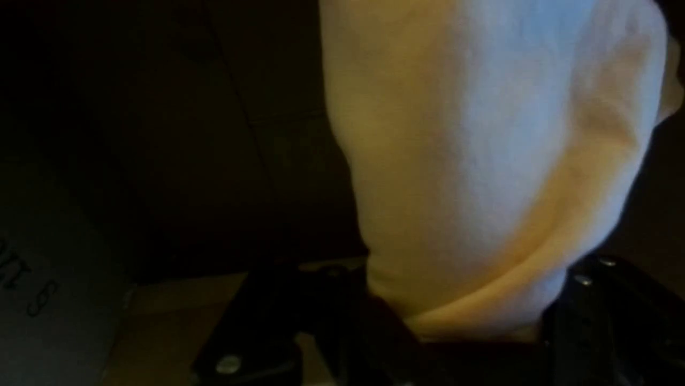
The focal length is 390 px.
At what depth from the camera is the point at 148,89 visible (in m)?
0.41

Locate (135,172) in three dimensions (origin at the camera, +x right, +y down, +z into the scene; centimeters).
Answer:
(-24.6, -2.6, 46.4)

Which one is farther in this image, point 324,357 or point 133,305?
point 133,305

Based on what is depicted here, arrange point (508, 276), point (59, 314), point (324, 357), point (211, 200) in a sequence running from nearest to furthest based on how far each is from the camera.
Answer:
point (508, 276) → point (324, 357) → point (59, 314) → point (211, 200)

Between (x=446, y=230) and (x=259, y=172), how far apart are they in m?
0.39

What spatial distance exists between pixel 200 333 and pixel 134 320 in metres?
0.09

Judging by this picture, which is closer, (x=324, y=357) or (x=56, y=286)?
(x=324, y=357)

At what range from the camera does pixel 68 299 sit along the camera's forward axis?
0.37 metres

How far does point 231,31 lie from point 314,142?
138 millimetres

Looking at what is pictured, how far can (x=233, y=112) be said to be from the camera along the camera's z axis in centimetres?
41.9

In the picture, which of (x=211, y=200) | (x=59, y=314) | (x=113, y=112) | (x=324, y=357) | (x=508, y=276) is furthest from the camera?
(x=211, y=200)

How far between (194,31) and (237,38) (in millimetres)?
40

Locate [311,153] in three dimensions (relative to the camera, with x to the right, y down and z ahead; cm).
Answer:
(-3.6, -4.7, 44.4)

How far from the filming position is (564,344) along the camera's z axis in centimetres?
8.1

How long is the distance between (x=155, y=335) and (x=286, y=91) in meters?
0.29

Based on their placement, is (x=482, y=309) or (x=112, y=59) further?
(x=112, y=59)

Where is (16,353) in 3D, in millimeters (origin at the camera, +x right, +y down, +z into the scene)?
(-264, 127, 317)

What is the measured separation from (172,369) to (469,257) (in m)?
0.40

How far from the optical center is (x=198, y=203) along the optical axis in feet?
1.60

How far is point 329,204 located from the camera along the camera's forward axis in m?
0.48

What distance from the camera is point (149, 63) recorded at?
39.0 centimetres

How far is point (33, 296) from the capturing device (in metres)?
0.34

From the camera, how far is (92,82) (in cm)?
40.0
